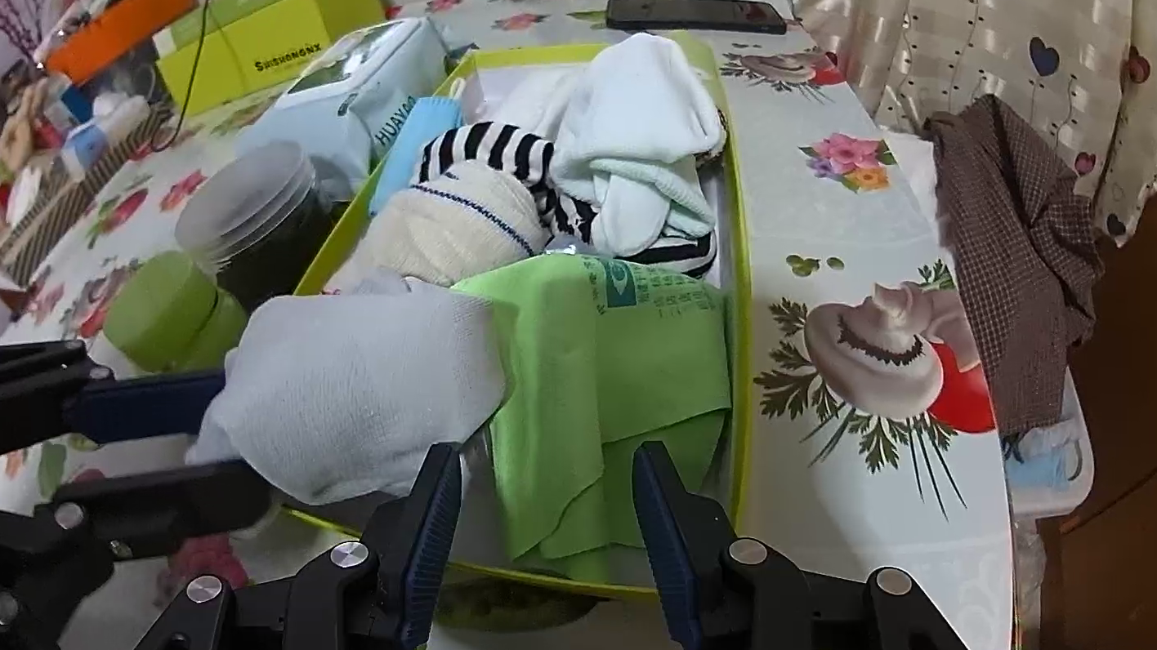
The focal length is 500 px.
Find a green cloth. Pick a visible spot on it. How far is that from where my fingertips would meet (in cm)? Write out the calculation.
Where the fingertips would meet: pixel (546, 466), depth ≈ 12.9 cm
Green cloth: pixel (614, 352), depth ≈ 13.6 cm
Forward = object depth − fingertip depth = 13.6 − 12.9 = 0.7 cm
Right of the fingertips ≈ 1.9 cm
Down from the fingertips ≈ -3.0 cm
Total distance = √(forward² + right² + down²) = √(0.7² + 1.9² + (-3.0)²) = 3.6 cm
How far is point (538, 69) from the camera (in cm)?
28.1
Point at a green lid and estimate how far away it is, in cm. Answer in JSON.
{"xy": [165, 304], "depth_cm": 14.4}
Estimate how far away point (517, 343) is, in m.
0.130
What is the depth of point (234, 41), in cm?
42.1
